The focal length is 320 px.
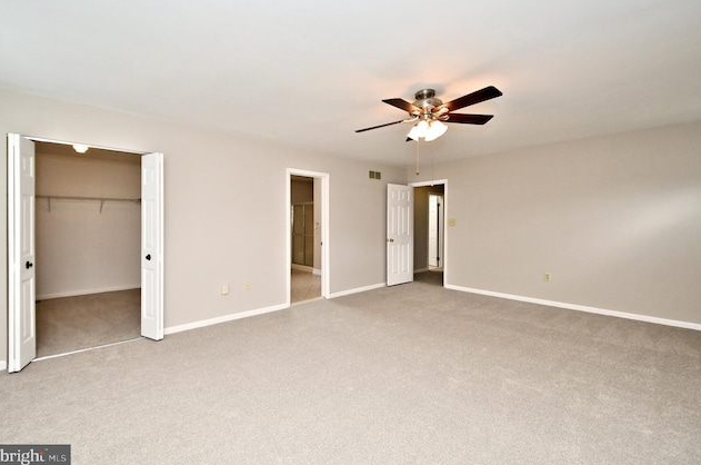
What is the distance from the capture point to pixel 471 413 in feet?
7.06

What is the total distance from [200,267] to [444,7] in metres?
3.63

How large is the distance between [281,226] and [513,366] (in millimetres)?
3349

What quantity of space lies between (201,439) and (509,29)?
3.08m

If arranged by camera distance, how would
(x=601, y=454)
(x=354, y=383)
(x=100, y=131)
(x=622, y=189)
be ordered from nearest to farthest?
(x=601, y=454) < (x=354, y=383) < (x=100, y=131) < (x=622, y=189)

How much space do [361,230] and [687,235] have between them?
171 inches

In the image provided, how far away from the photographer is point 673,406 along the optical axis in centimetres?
223

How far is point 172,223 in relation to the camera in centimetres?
370

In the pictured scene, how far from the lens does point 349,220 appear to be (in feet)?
18.5

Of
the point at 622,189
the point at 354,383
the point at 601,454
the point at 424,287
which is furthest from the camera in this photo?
the point at 424,287

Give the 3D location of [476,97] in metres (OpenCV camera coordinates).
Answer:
(0.92, -0.99, 2.34)

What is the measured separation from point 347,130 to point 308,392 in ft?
9.71

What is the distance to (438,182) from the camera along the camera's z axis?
240 inches

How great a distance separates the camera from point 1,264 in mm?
2750

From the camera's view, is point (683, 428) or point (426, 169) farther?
point (426, 169)

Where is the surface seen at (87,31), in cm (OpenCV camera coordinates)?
(-163, -124, 197)

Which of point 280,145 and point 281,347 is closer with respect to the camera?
point 281,347

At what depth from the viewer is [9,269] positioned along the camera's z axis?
2.75 m

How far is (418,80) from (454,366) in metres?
2.47

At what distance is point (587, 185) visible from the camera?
4.52 meters

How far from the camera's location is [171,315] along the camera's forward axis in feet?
12.1

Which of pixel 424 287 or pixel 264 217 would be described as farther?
pixel 424 287

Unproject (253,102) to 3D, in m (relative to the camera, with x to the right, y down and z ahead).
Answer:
(-0.94, -1.26, 3.09)
